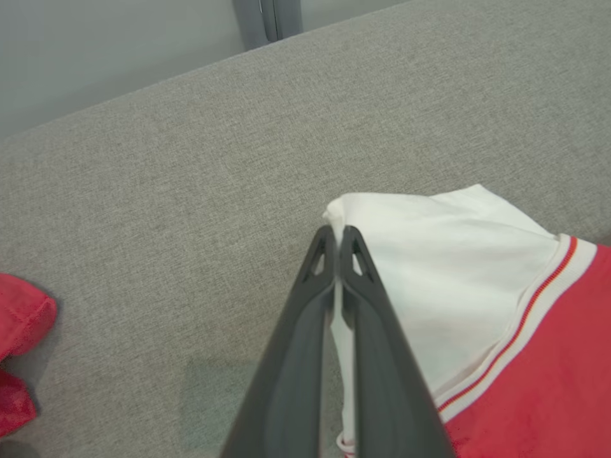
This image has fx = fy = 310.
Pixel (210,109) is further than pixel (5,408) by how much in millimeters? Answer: 63 mm
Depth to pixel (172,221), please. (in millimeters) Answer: 196 mm
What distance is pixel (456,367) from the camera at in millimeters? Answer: 141 mm
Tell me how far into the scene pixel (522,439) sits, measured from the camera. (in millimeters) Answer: 138 mm
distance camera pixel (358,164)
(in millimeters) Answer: 202 mm
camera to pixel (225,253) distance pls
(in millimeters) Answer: 189 mm
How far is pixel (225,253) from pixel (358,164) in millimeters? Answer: 101 mm
